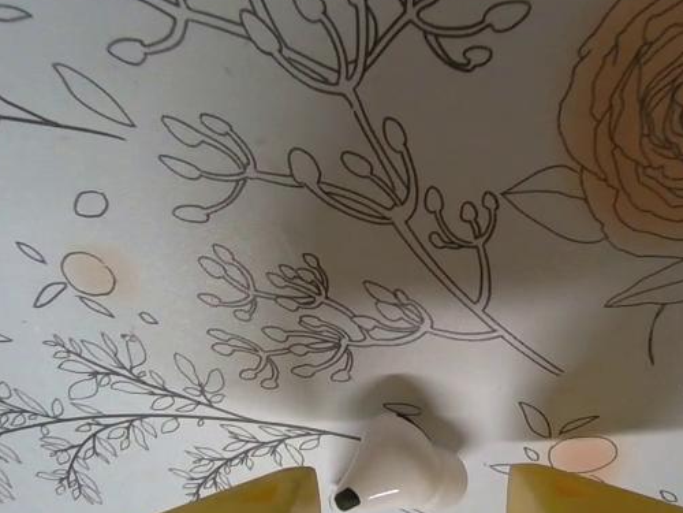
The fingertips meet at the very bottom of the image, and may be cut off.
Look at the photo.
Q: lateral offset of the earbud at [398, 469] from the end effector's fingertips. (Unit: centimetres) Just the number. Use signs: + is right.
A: -0.3
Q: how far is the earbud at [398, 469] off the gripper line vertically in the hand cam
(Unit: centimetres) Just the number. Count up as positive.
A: 0.4
